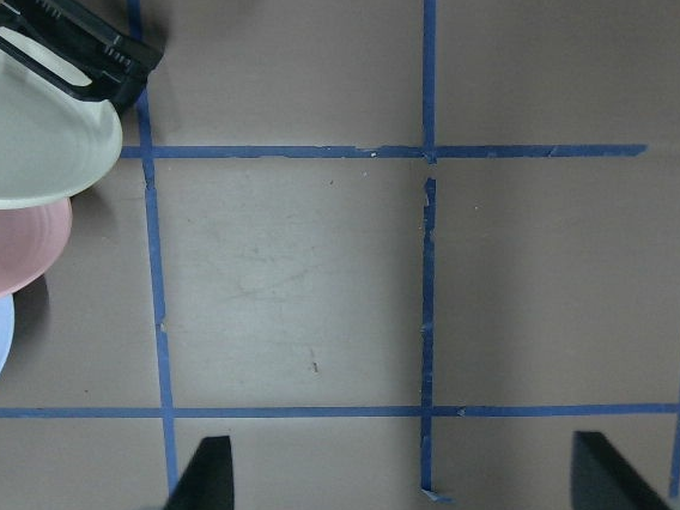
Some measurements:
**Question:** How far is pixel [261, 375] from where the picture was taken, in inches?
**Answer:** 20.3 inches

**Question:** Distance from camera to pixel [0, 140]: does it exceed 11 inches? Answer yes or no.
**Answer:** Yes

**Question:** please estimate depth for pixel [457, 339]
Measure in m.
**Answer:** 0.504 metres

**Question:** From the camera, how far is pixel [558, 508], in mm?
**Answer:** 537 millimetres

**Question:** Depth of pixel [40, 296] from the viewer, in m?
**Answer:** 0.503 metres

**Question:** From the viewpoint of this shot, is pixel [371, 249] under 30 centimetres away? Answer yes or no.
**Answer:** No

